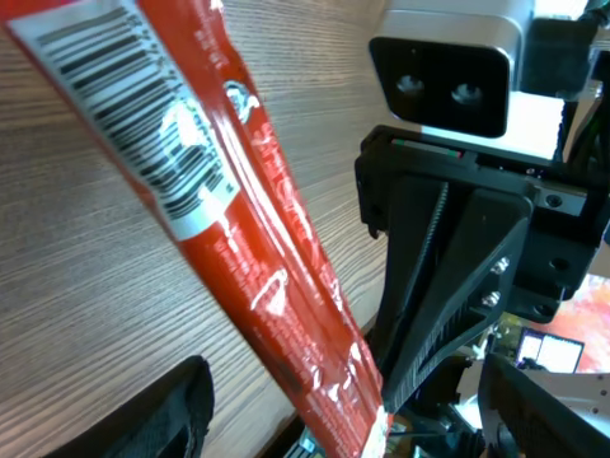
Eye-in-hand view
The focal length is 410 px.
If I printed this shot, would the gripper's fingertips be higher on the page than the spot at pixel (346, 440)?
yes
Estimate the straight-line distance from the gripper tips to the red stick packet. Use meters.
0.075 m
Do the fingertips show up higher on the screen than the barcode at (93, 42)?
no
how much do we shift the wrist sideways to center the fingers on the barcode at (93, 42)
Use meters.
left by 0.031 m
